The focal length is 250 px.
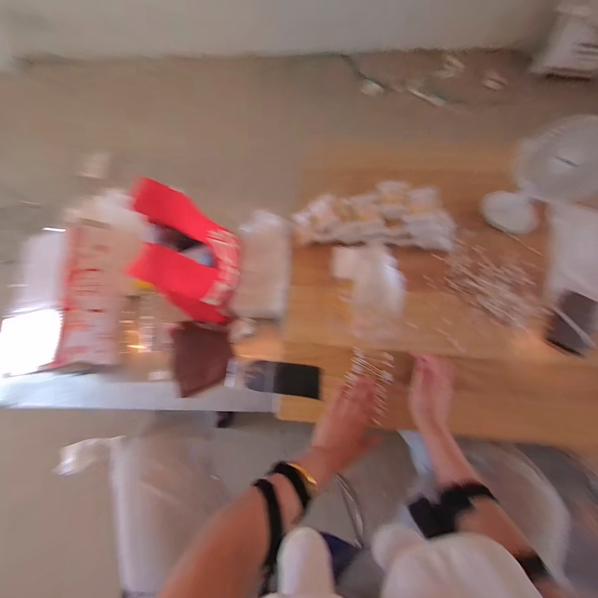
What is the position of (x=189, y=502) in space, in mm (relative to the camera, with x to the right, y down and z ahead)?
(-183, 341, 423)

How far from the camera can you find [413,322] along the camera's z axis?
544 mm

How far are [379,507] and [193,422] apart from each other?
63.7 cm

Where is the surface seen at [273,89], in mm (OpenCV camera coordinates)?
(-133, -1086, 1310)

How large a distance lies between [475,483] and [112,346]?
0.72 m

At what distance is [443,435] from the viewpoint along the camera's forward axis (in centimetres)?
40.6

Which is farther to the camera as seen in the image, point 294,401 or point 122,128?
point 122,128

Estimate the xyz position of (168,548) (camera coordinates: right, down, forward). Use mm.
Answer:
(-203, 389, 393)

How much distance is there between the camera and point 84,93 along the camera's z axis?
3.411 feet

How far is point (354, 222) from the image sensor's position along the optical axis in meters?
0.55

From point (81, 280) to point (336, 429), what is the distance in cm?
63.0

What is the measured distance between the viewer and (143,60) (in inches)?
44.02

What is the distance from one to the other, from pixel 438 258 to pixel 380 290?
0.17m

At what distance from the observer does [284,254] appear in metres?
0.61

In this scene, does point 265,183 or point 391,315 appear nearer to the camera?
point 391,315

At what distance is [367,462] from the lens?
2.767 ft

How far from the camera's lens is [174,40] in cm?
114.9

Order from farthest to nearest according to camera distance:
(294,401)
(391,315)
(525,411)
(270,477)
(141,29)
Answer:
1. (141,29)
2. (525,411)
3. (391,315)
4. (294,401)
5. (270,477)

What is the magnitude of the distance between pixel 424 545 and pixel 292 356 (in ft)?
1.17

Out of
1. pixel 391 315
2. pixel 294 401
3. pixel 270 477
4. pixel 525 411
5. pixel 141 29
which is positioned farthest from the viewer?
pixel 141 29

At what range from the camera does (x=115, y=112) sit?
1.11 m

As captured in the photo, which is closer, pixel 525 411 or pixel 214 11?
pixel 525 411

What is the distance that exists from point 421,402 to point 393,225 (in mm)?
363
